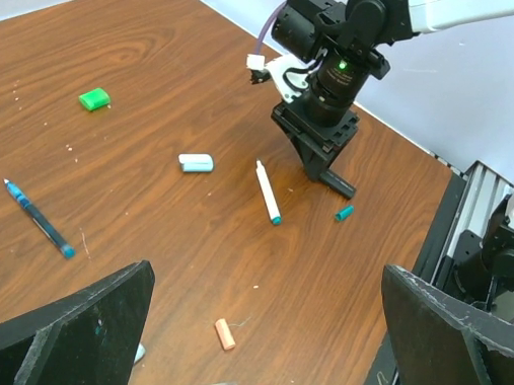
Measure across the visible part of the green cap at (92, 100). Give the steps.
Actual size: about 3.6 cm
Edge pixels: (82, 104), (108, 94)
Size in pixels = sqrt((108 - 82)^2 + (104 - 94)^2) = 28 px
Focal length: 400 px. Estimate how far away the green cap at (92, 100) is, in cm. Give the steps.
Depth = focal length * actual size / size in pixels = 400 * 3.6 / 28 = 51.4 cm
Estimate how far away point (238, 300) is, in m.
0.447
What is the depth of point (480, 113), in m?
0.710
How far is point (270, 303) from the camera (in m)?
0.458
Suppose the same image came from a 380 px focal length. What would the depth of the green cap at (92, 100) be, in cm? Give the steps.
Depth = focal length * actual size / size in pixels = 380 * 3.6 / 28 = 48.9 cm
